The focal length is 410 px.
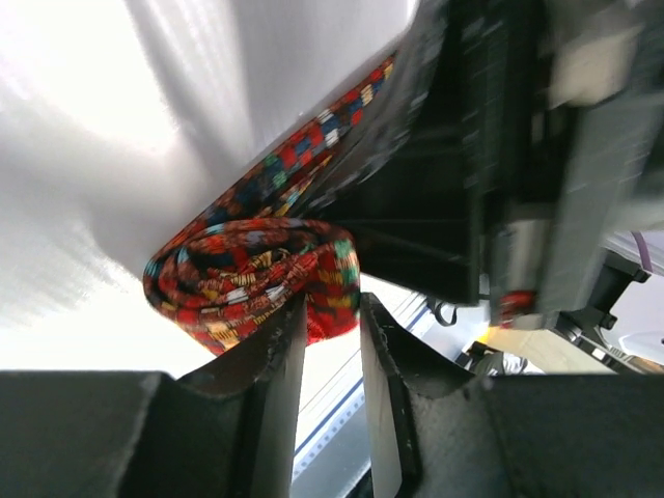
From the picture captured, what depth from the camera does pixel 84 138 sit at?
10.2 centimetres

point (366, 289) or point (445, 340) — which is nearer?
point (366, 289)

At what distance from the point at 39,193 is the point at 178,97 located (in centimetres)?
4.4

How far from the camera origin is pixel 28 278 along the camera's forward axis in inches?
4.35

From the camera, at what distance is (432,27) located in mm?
82

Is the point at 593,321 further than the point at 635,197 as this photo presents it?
Yes

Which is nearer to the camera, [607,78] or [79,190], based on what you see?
[607,78]

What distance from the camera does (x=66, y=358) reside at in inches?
5.25

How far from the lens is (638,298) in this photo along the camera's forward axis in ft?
1.08

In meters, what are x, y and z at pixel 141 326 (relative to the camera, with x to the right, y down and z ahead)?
(-0.072, 0.030, 0.151)

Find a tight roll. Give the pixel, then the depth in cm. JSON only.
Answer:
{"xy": [249, 272], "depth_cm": 12.9}

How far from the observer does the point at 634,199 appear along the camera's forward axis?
78mm

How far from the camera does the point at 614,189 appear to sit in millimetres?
77

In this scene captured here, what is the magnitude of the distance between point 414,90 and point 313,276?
64mm

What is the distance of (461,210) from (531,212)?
2.1 centimetres

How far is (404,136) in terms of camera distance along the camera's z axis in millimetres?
103

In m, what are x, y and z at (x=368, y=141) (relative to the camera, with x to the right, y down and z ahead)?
(0.010, -0.029, 0.111)

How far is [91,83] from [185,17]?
2.9 cm
